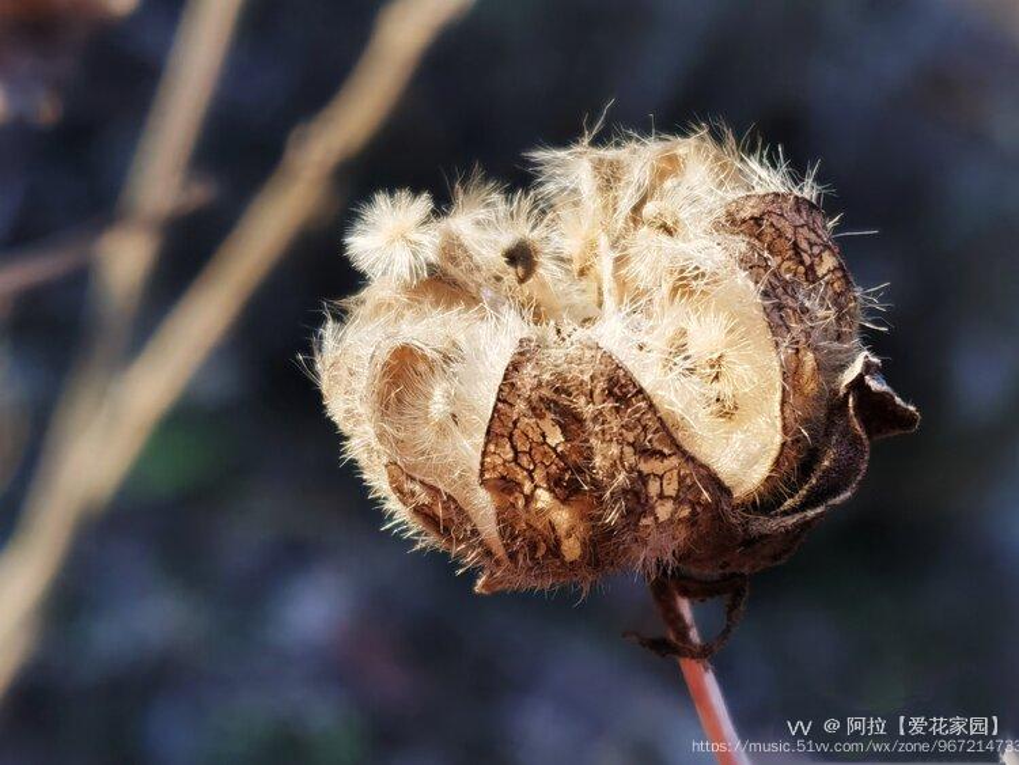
Operator: Depth to the spot at pixel (x=925, y=154), please.
A) 0.046m
B) 0.093m
Robot: B
Operator: Tell me which of the spot at pixel (x=901, y=192) and the spot at pixel (x=803, y=442) sits nearer to the lens.
A) the spot at pixel (x=803, y=442)
B) the spot at pixel (x=901, y=192)
Robot: A
Operator: Tell me whether the cracked brown husk located at (x=610, y=372) is closer to the camera than the spot at pixel (x=647, y=105).
A) No
B) Yes
Robot: B
Operator: Could you work out the distance between the spot at pixel (x=901, y=192) and the cracked brown husk located at (x=610, y=372)?
A) 0.026m
B) 0.041m
C) 0.067m
Robot: B
Operator: How far does the fluffy seed tuft located at (x=394, y=237) lie from the point of view of this shot?
A) 0.040m
B) 0.071m
Robot: B
Operator: Roughly how far is the fluffy seed tuft located at (x=394, y=237) from the spot at pixel (x=925, y=154) in the actual scene?
A) 0.040m
B) 0.074m
Robot: A
Operator: If I drew a straight line from the spot at pixel (x=647, y=105) to the spot at pixel (x=803, y=442), how long would it be?
A) 0.020m
B) 0.039m
Robot: B
